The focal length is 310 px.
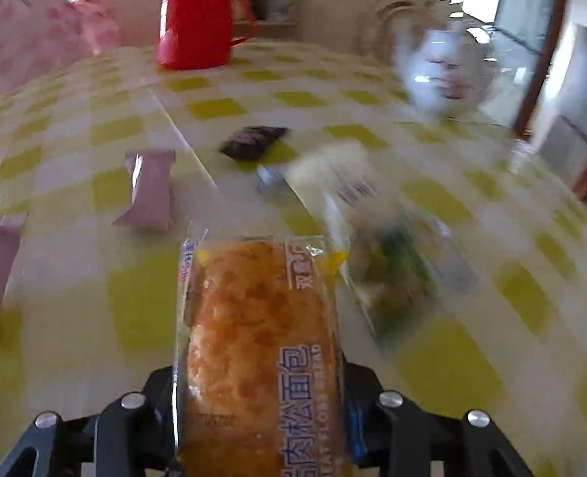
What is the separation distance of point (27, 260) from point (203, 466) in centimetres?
17.3

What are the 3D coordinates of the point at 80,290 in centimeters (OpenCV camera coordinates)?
(-11.5, 2.6, 13.5)

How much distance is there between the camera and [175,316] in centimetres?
13.6

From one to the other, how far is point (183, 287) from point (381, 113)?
0.376 metres

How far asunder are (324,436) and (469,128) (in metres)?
0.540

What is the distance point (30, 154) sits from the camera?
0.226 m

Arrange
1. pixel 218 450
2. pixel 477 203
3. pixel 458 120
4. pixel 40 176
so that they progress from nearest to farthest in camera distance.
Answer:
1. pixel 218 450
2. pixel 40 176
3. pixel 477 203
4. pixel 458 120

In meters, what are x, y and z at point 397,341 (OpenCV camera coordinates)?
(0.055, 0.052, 0.146)

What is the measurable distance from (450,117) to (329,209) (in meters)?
0.404

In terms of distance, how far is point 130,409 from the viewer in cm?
6.5

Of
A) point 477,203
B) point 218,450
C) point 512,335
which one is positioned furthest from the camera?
point 477,203

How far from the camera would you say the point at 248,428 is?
0.068 meters

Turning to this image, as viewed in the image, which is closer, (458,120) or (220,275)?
(220,275)

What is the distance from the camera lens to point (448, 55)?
14.32 inches

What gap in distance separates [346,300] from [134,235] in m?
0.130

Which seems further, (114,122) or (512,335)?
(114,122)

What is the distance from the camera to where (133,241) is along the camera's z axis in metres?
0.165

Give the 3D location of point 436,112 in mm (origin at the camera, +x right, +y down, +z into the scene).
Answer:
(234, -206, 429)

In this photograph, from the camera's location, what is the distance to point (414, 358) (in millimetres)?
140

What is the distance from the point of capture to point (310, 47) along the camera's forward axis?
0.711m

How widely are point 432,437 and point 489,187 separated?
318 millimetres

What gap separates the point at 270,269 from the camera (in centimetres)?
10.9
